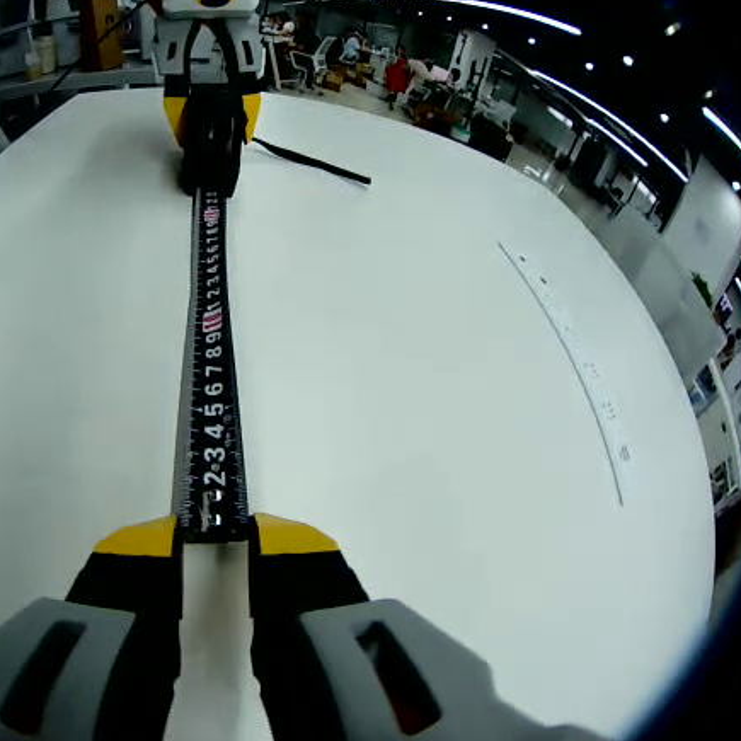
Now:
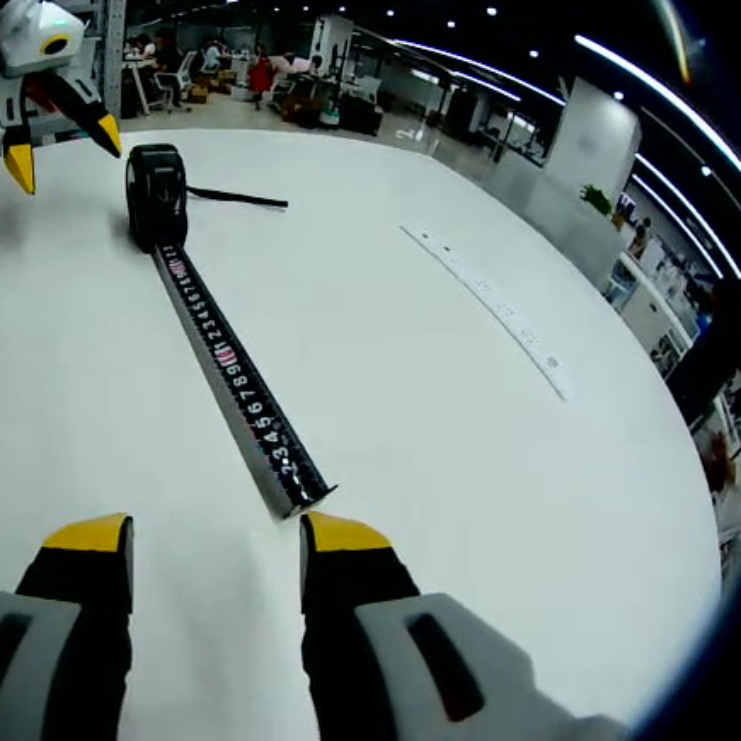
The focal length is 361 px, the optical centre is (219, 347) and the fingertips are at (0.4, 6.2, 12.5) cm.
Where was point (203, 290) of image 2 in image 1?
[224, 242]
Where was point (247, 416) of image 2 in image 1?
[198, 397]
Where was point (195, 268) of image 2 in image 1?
[226, 218]
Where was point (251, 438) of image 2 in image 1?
[192, 425]
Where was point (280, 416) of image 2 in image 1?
[236, 407]
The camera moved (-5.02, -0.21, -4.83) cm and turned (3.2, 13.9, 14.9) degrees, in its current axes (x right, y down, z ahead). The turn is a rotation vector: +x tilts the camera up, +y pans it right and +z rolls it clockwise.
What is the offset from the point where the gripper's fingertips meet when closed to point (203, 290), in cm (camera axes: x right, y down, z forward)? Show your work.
Same point in image 1: (224, 242)
Lens distortion: small
With the camera's turn undone = (224, 242) rotated by (-3.2, -13.9, -14.9) degrees = (111, 274)
Parallax in x = 111 − 203 = -92 px
Pixels from centre = 111 − 219 = -108 px
Depth = (focal length × move right − pixels from centre × move ahead) ÷ parallax = (361 × (-5.02) − (-108) × (-4.83)) ÷ (-92) = (-1812.22 − 521.64) ÷ (-92) = -2333.86 ÷ (-92) = 25.4 cm
Right of the camera = (x − centre x) × depth ÷ focal length = (203 − 219) × 25.4 ÷ 361 = -1.1 cm
Down from the camera = (y − centre y) × depth ÷ focal length = (290 − 347) × 25.4 ÷ 361 = -4.0 cm
Offset = (right, down, depth) − fingertips = (-1.1, -4.0, 25.4) − (0.4, 6.2, 12.5) = (-1.5, -10.2, 12.9) cm
Is that point where the fingertips would close? no
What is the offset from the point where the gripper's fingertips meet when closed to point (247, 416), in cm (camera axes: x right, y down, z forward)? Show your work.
Same point in image 1: (198, 397)
Lens distortion: small
With the camera's turn undone = (198, 397) rotated by (-3.2, -13.9, -14.9) degrees = (125, 436)
Parallax in x = 125 − 247 = -122 px
Pixels from centre = 125 − 219 = -94 px
Depth = (focal length × move right − pixels from centre × move ahead) ÷ parallax = (361 × (-5.02) − (-94) × (-4.83)) ÷ (-122) = (-1812.22 − 454.02) ÷ (-122) = -2266.24 ÷ (-122) = 18.6 cm
Right of the camera = (x − centre x) × depth ÷ focal length = (247 − 219) × 18.6 ÷ 361 = 1.4 cm
Down from the camera = (y − centre y) × depth ÷ focal length = (416 − 347) × 18.6 ÷ 361 = 3.6 cm
Offset = (right, down, depth) − fingertips = (1.4, 3.6, 18.6) − (0.4, 6.2, 12.5) = (1.0, -2.6, 6.1) cm
Is that point where the fingertips would close? no
